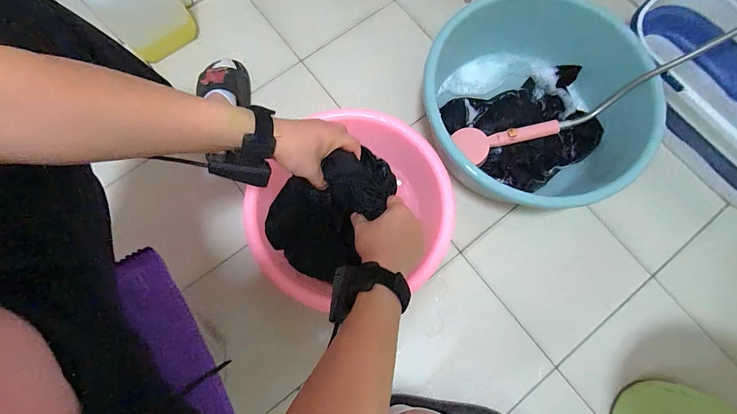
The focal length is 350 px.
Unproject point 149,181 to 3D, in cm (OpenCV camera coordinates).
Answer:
(-46.8, -5.5, 73.6)

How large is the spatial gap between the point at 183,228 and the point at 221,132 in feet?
1.590

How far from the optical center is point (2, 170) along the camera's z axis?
381 mm

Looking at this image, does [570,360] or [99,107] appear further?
[570,360]

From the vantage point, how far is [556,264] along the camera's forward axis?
740mm

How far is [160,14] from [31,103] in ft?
2.230

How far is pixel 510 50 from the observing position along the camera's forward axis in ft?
2.656

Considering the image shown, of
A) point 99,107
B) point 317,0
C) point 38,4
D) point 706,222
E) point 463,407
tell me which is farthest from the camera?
point 317,0

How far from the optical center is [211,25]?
3.015 ft

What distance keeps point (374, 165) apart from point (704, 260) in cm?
83.7

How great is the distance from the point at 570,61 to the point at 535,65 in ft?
0.241

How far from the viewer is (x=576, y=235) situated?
2.462 ft

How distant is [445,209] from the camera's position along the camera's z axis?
2.122ft

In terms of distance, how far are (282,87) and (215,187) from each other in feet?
0.957

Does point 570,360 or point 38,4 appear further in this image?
point 570,360

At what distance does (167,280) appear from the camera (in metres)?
0.538

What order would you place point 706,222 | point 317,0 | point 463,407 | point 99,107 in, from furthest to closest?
1. point 317,0
2. point 706,222
3. point 463,407
4. point 99,107

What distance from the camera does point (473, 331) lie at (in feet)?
2.294

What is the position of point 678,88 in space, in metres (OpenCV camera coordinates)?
(0.600, -0.230, 0.669)

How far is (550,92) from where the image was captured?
32.29 inches

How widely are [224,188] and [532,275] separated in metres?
0.695

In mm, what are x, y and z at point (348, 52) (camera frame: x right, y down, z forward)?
(-53, -400, 893)

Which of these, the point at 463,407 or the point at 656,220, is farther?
the point at 656,220
